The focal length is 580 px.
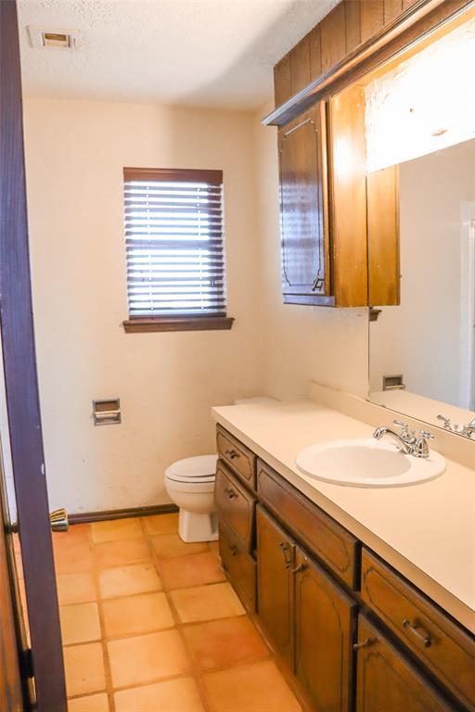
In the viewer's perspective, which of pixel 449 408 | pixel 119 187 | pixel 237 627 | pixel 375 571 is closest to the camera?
pixel 375 571

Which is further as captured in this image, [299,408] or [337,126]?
[299,408]

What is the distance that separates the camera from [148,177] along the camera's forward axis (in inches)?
132

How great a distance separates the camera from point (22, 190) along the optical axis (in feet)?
2.73

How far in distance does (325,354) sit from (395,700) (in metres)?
1.71

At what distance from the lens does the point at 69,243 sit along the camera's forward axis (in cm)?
328

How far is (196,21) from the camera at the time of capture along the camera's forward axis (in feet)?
7.39

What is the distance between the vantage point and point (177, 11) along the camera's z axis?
217 cm

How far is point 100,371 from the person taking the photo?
342 cm

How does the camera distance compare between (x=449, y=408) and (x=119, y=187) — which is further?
(x=119, y=187)

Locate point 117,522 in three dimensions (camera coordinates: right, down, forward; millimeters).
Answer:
(-725, 1004, 3494)

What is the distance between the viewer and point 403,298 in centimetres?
216

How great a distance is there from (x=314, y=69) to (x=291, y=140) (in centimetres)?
28

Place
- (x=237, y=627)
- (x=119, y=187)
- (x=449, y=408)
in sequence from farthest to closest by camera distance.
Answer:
(x=119, y=187)
(x=237, y=627)
(x=449, y=408)

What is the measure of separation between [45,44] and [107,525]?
254cm

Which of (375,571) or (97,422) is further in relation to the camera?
(97,422)

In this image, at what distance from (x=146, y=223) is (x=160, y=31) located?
1208 millimetres

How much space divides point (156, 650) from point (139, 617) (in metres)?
0.25

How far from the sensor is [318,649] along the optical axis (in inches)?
67.0

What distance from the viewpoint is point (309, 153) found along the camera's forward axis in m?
2.30

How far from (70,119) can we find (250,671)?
287 centimetres

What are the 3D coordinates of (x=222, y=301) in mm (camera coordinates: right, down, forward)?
(-95, -337, 3598)

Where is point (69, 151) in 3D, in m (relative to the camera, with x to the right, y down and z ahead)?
(-0.94, -1.14, 3.23)
